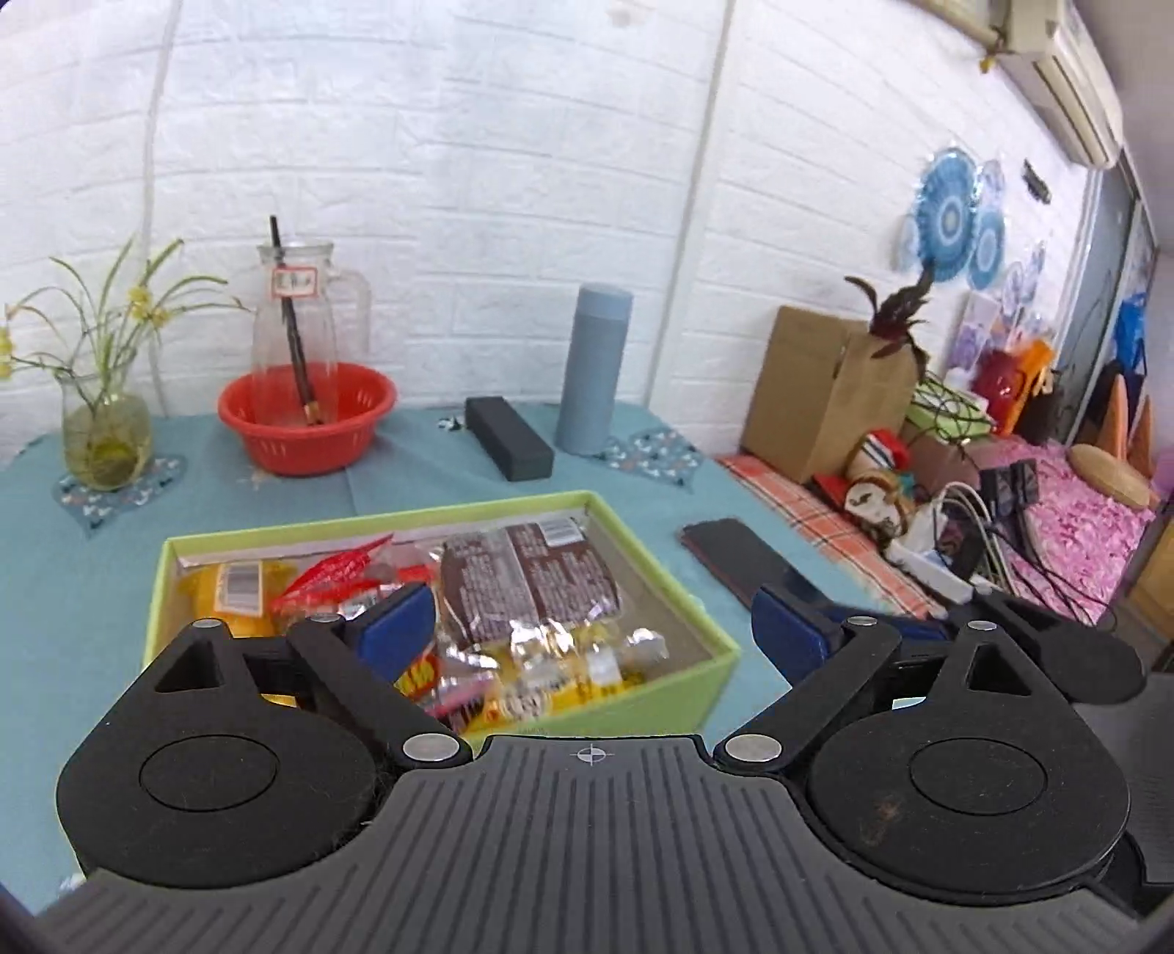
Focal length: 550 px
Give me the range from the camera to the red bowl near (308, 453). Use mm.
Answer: Maybe 455 mm.
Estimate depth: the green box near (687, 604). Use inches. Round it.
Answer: About 11 in.
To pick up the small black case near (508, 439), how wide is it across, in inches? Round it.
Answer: It's about 2 in across.
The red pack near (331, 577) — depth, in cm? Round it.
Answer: Depth: 25 cm.
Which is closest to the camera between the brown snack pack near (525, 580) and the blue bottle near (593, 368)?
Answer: The brown snack pack, it seems.
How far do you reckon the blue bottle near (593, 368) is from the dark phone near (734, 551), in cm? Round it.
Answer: I'd say 24 cm.
